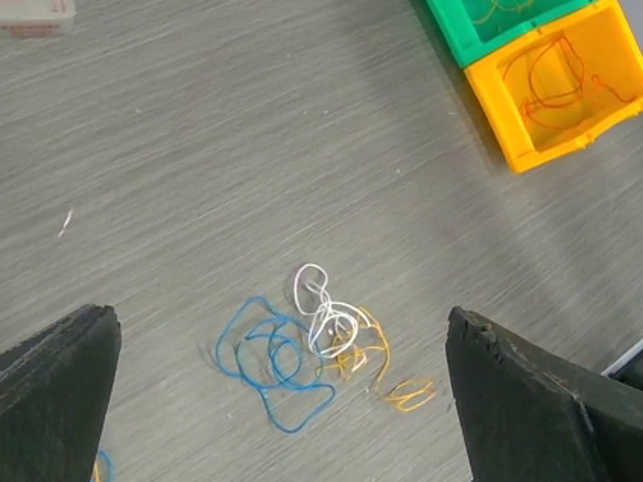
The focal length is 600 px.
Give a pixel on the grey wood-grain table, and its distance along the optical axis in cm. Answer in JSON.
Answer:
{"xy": [201, 108], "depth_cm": 52.1}

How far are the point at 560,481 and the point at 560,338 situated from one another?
1.926 ft

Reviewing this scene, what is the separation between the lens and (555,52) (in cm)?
69.0

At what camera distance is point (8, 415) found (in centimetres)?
8.8

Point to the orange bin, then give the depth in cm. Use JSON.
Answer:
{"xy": [595, 133], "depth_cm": 60.0}

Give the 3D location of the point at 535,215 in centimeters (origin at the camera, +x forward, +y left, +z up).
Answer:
(64.9, -22.9, 2.8)

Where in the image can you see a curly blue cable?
(271, 362)

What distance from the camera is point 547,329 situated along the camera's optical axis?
628mm

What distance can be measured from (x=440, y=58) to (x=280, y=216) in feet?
0.840

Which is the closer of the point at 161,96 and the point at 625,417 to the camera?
the point at 625,417

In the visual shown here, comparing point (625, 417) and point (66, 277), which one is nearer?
point (625, 417)

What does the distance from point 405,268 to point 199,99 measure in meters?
0.245

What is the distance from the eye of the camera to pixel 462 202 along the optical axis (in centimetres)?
61.4

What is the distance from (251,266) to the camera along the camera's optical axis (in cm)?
51.4

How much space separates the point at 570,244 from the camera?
2.171 ft

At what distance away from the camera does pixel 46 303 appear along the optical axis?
0.444 m

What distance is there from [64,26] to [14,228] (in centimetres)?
16.8

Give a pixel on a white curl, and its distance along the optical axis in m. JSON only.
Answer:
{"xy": [324, 310], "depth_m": 0.533}

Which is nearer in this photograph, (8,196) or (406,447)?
(8,196)

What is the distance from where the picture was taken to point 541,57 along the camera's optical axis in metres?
0.683

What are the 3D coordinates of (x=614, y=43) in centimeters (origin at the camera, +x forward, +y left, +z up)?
(64.5, -31.1, 21.0)
